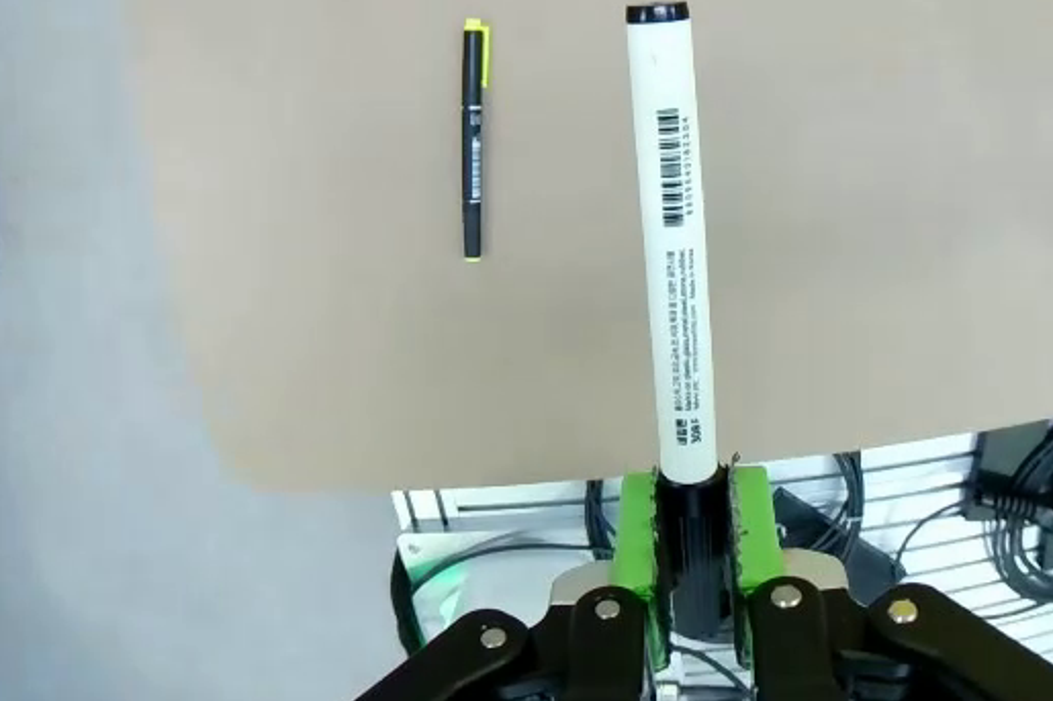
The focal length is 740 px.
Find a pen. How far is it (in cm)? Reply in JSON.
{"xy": [473, 31], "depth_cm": 37.4}
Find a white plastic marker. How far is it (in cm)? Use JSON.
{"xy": [659, 41], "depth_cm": 10.3}
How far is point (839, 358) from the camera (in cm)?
41.8
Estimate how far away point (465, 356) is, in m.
0.430
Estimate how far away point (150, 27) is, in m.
0.387
